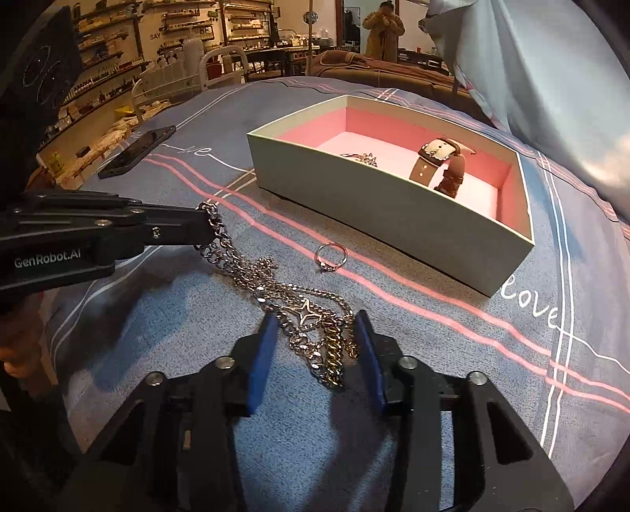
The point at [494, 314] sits 0.113 metres from the camera.
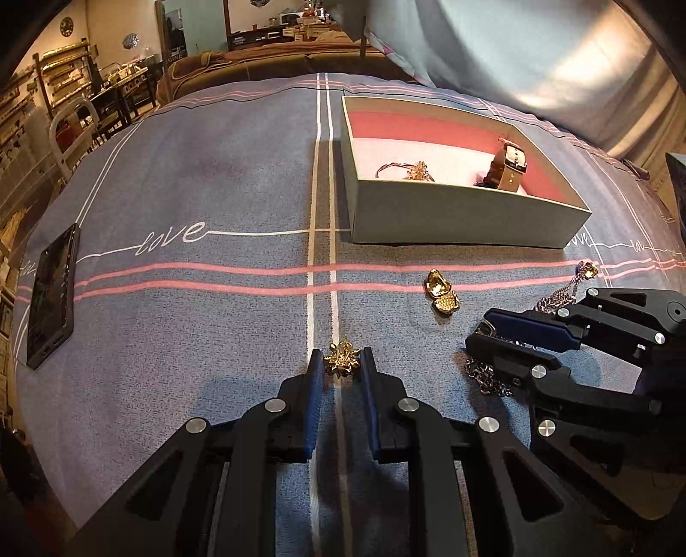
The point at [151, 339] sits 0.119 metres from the camera.
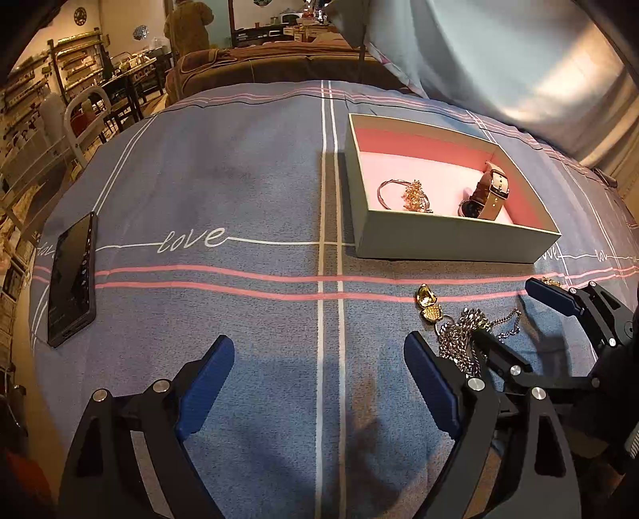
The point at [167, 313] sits 0.145 metres from the camera.
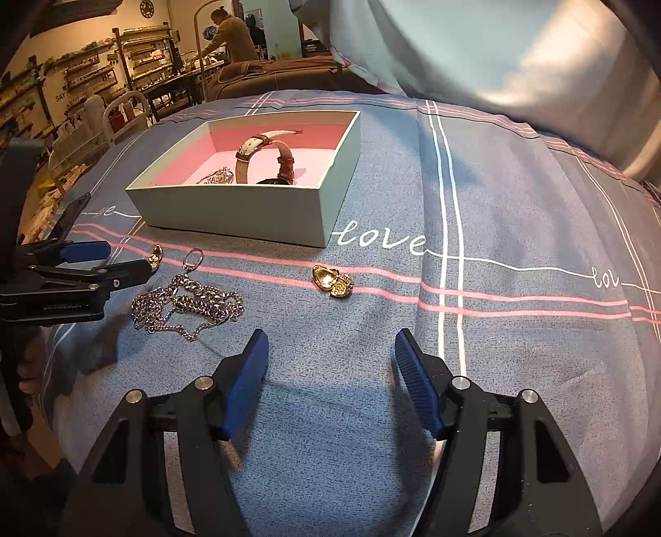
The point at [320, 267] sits 0.164 metres from the camera.
